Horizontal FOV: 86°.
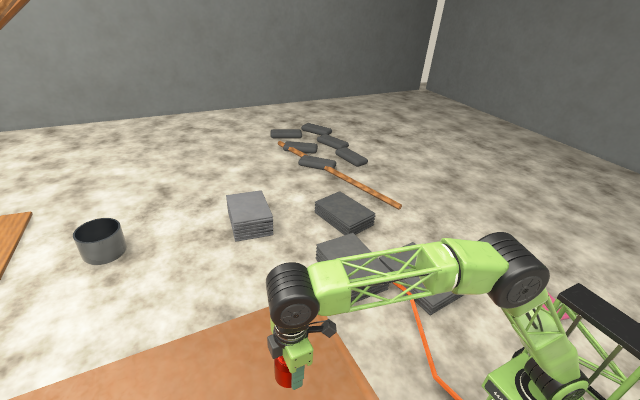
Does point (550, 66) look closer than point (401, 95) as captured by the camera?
Yes

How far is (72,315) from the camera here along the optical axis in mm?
2412

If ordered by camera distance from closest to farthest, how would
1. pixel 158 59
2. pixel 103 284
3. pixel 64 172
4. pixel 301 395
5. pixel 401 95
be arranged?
pixel 301 395
pixel 103 284
pixel 64 172
pixel 158 59
pixel 401 95

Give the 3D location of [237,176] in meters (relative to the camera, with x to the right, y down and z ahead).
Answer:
(-0.998, -0.284, 4.167)

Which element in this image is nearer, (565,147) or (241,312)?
(241,312)

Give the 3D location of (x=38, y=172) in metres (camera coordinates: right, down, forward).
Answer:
(-3.257, -0.318, 3.985)

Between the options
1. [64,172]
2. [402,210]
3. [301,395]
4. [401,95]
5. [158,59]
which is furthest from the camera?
[401,95]

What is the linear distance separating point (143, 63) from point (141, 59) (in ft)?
0.196

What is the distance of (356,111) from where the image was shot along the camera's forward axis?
6.448 meters

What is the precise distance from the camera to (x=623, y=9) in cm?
465.3

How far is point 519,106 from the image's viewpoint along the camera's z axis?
6.197m

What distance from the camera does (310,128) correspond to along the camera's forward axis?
5392 millimetres

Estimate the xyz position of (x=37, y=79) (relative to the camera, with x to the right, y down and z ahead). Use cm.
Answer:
(-388.3, -165.6, 473.3)

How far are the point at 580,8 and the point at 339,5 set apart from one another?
12.174 feet

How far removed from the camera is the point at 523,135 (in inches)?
231.69

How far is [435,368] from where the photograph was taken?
2233mm

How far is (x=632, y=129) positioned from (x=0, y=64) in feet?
28.186

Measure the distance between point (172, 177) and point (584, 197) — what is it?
4.984 meters

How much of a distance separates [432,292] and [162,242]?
2.943 m

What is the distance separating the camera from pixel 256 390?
1.217 metres

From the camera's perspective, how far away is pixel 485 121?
638.5 cm

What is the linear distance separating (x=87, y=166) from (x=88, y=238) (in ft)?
5.357

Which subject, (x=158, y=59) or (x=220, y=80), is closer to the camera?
(x=158, y=59)
